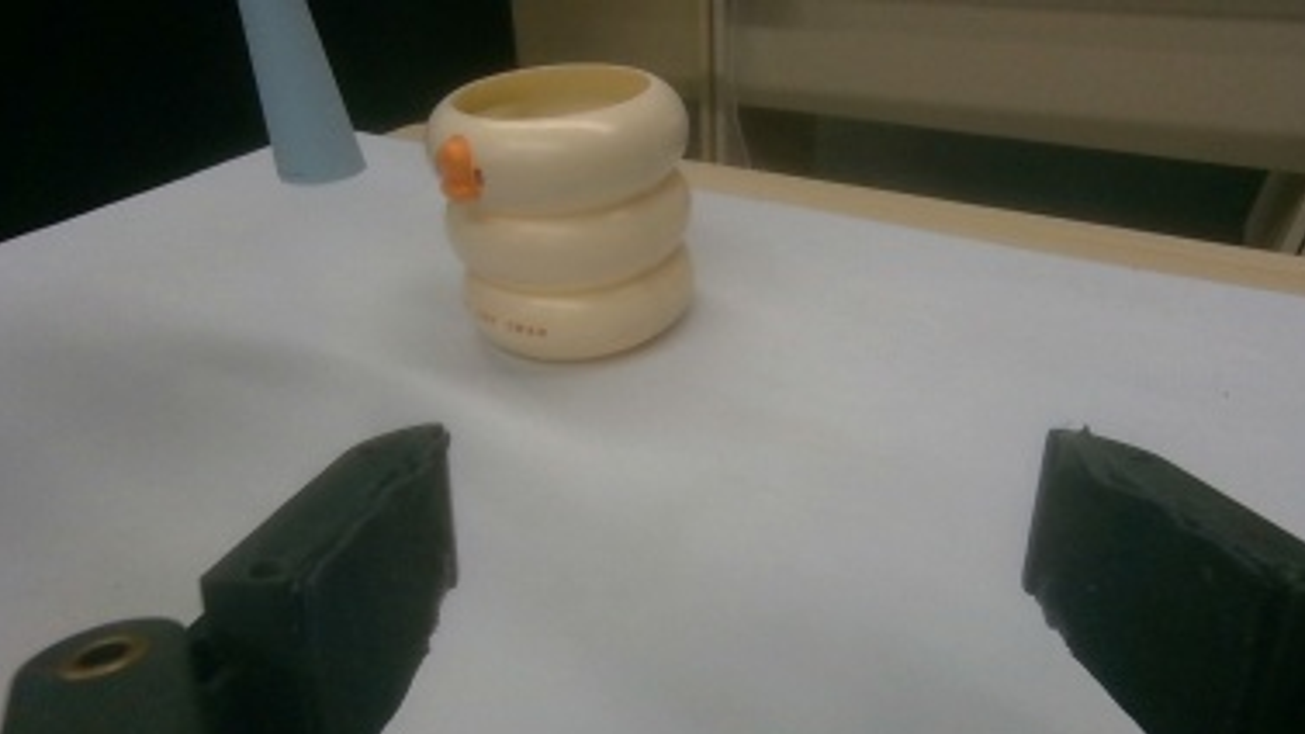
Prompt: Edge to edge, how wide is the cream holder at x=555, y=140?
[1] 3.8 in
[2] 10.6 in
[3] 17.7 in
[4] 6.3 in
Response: [1]

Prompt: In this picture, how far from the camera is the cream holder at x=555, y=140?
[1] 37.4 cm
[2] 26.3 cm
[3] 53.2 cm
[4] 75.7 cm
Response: [2]

